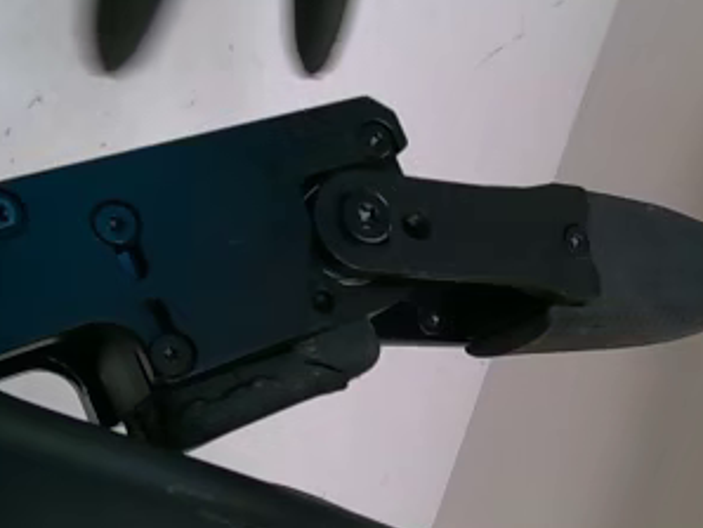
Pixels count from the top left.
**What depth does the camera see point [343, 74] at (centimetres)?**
Its depth is about 48.9 centimetres.

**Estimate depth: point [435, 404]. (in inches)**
Roughly 27.3 inches.

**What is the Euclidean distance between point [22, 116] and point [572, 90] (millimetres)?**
Straight line: 627 millimetres.

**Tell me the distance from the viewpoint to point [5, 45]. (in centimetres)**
Depth: 30.4 centimetres.

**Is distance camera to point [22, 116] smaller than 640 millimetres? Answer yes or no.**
Yes

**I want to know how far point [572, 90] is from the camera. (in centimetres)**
Approximately 84.8 centimetres.

